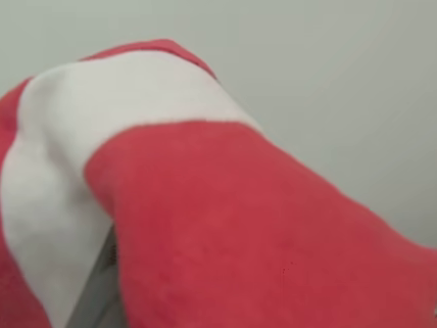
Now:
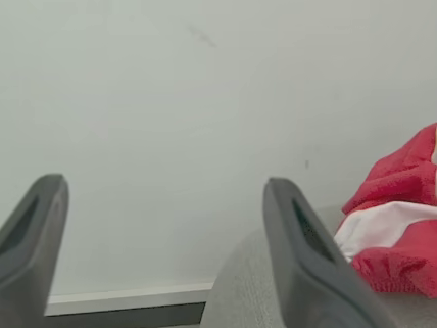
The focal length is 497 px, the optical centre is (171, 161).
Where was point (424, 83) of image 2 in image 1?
[318, 150]
